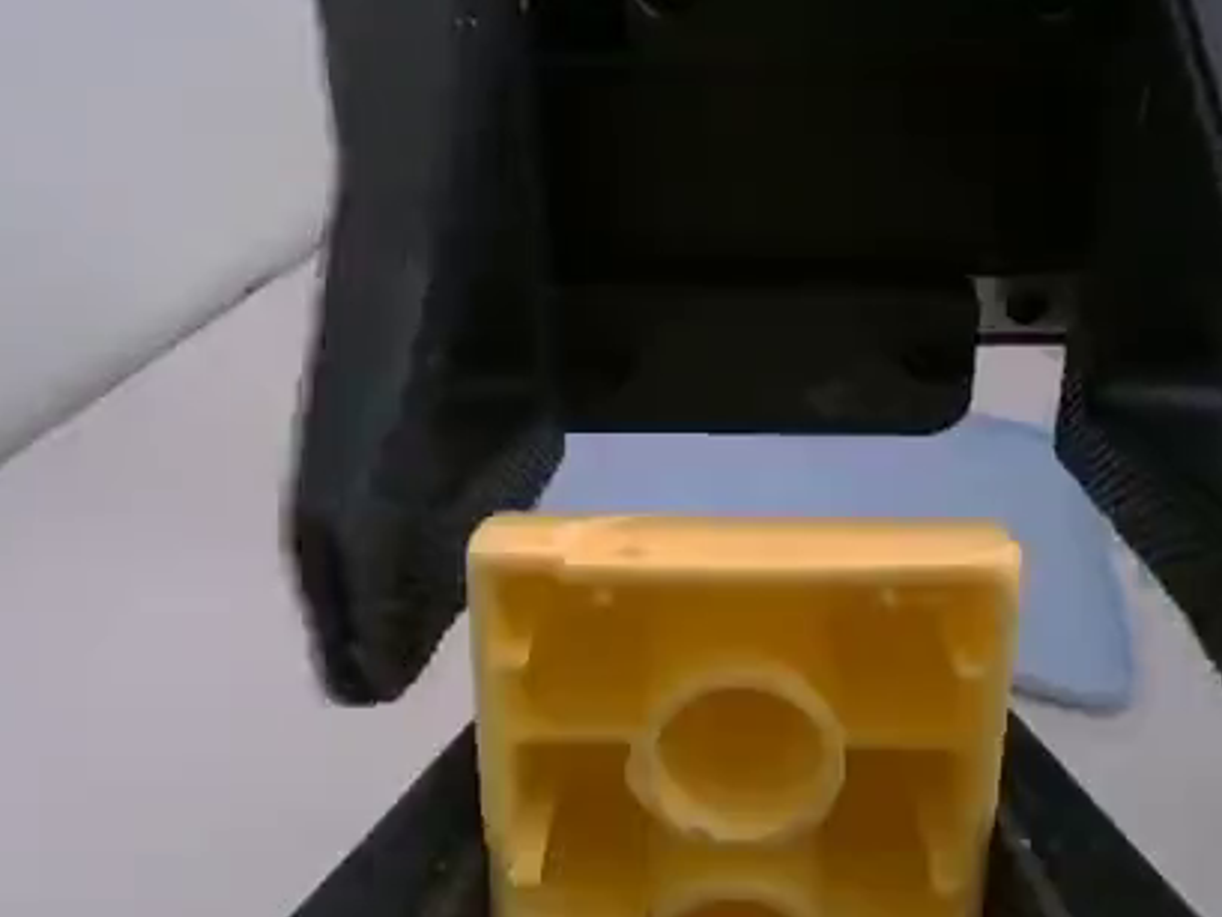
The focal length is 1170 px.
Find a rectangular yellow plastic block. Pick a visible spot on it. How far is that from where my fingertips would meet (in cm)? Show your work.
Where the fingertips would meet: pixel (739, 760), depth ~ 9.5 cm
Rectangular yellow plastic block: pixel (745, 715), depth ~ 7.1 cm
Ahead = object depth - fingertip depth = 7.1 - 9.5 = -2.4 cm
Right of the fingertips ~ 0.0 cm
Down from the fingertips ~ -1.1 cm
Distance = sqrt(ahead**2 + right**2 + down**2) = sqrt((-2.4)**2 + 0.0**2 + (-1.1)**2) = 2.6 cm
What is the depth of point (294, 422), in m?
0.626
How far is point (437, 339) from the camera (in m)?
0.083
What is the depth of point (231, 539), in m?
0.529
